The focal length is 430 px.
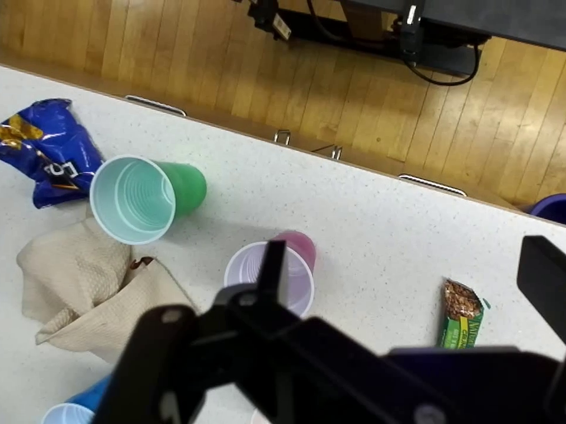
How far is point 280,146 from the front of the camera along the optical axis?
1.697ft

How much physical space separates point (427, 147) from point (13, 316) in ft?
3.666

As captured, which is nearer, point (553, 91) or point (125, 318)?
point (125, 318)

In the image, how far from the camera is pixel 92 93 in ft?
1.828

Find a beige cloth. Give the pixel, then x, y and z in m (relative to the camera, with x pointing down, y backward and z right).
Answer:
[77, 265], at (0.064, -0.541, -0.244)

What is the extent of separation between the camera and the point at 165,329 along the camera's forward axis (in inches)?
4.14

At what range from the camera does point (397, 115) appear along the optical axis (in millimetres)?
1316

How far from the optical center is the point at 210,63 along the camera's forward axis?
143.2cm

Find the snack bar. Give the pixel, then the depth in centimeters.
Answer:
[461, 321], 49.2 centimeters

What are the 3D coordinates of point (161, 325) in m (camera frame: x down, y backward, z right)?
(0.027, -0.107, -0.029)

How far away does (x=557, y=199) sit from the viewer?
2.971ft

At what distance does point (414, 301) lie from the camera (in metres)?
0.518

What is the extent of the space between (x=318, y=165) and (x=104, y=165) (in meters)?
0.232

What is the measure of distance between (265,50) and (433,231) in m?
1.058

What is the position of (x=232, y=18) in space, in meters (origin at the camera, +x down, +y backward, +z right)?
(-0.613, -1.386, -0.157)

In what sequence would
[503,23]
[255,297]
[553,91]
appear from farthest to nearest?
[553,91]
[503,23]
[255,297]

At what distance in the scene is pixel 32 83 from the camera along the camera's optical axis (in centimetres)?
57.3

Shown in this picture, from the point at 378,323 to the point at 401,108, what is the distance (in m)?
0.935

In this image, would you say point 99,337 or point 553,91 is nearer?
point 99,337
